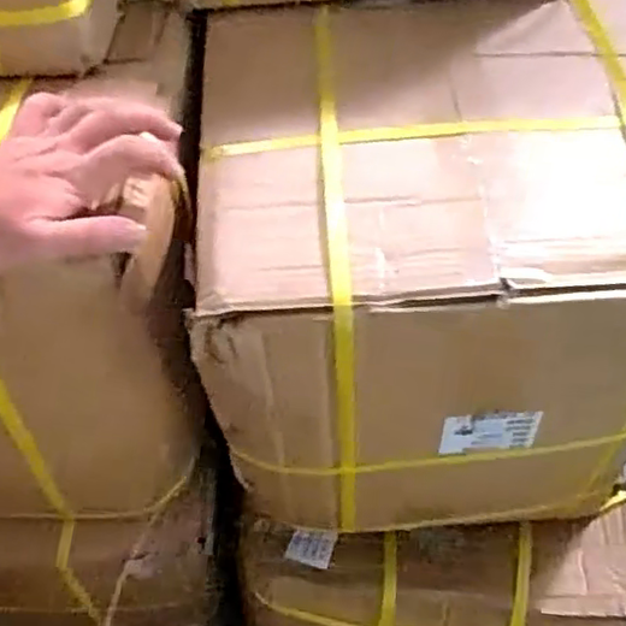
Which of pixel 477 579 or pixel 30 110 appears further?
pixel 477 579

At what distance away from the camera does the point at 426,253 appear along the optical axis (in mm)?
471

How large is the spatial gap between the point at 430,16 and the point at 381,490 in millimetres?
394

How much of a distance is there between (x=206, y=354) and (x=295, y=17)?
307mm

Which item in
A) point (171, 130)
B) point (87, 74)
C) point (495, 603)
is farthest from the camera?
point (495, 603)

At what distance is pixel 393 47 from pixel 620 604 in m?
0.51

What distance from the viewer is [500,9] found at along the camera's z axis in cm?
61.5

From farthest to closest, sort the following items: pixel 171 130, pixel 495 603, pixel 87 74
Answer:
pixel 495 603
pixel 87 74
pixel 171 130

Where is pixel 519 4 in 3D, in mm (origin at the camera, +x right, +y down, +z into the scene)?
(170, -254, 619)

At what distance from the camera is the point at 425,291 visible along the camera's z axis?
0.46 meters

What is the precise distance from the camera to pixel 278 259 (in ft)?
1.55

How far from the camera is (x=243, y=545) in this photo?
69.8 centimetres

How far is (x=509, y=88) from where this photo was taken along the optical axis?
572 mm

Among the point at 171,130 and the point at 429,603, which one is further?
the point at 429,603

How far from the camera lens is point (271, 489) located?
0.64 meters

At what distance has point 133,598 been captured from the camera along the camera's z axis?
2.427 ft

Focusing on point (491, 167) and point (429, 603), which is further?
point (429, 603)

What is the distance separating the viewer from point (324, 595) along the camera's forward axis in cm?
67.7

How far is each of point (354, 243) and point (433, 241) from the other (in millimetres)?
50

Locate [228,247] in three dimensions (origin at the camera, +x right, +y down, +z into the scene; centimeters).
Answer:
(-5.3, -4.1, 48.4)

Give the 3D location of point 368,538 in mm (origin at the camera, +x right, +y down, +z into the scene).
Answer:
(51, 203, 689)

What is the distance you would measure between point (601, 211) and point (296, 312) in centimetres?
22.4

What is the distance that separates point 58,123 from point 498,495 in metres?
0.44
